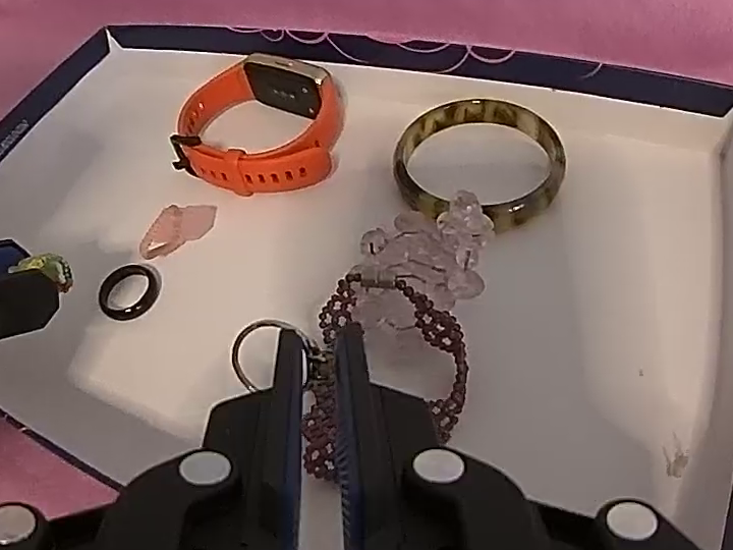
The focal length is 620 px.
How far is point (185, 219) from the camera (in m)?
0.224
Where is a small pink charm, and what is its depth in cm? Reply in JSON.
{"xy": [176, 227], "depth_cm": 22.1}
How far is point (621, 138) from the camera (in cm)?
21.4
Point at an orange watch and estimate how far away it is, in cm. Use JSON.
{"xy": [284, 85], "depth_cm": 25.5}
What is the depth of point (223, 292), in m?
0.205
